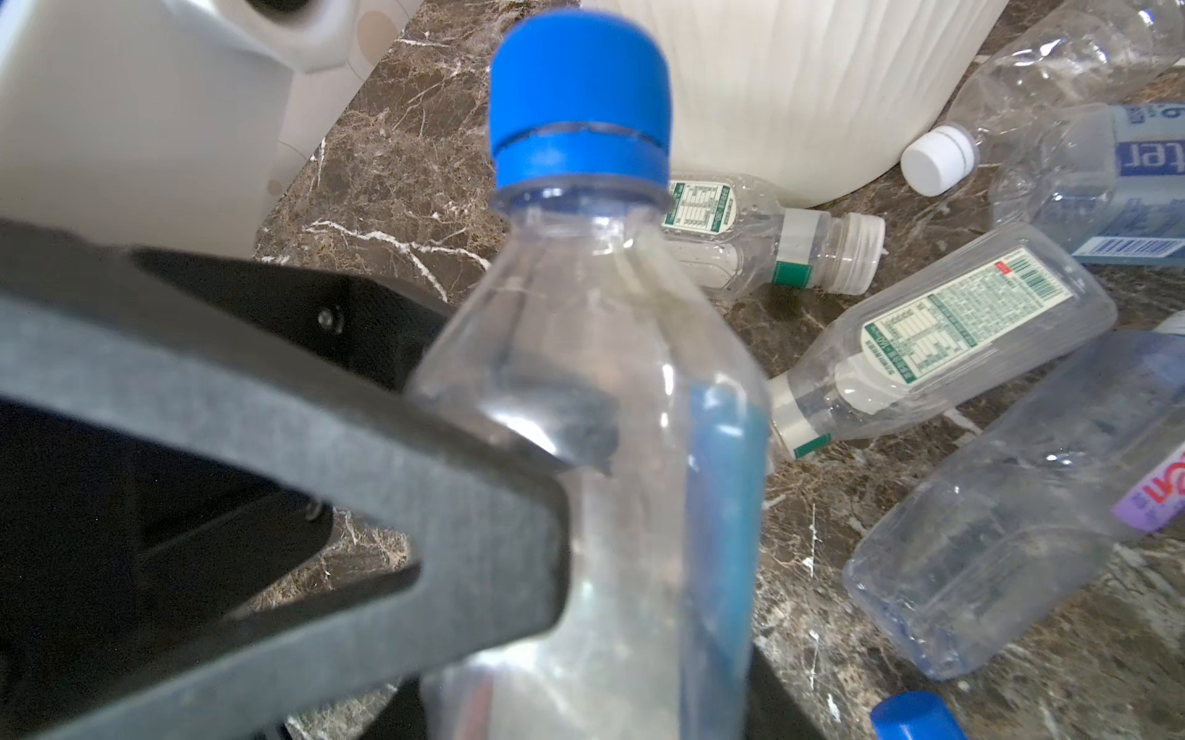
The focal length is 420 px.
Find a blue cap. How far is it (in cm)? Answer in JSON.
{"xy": [577, 70], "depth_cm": 5.6}
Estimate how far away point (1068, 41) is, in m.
0.209
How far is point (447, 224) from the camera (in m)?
0.377
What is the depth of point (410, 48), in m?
0.479
